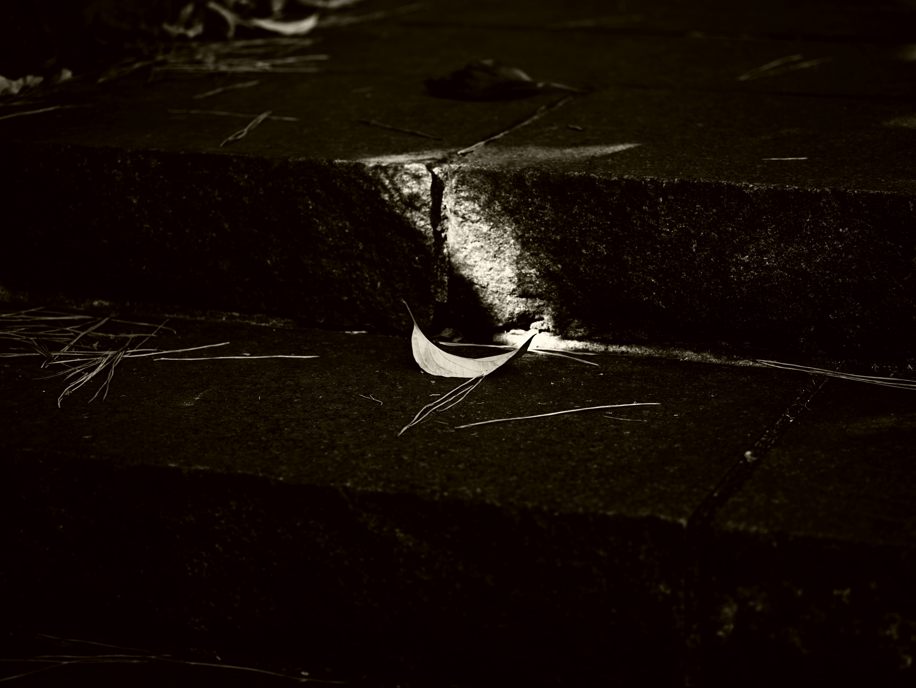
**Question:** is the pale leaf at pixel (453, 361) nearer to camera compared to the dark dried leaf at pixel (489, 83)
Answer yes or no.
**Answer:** yes

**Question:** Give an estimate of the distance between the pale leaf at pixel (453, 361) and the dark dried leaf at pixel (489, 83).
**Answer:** 312 mm

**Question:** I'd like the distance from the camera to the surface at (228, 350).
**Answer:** 923 mm

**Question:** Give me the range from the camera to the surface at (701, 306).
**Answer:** 879 mm

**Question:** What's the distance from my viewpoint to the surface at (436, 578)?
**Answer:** 755 mm

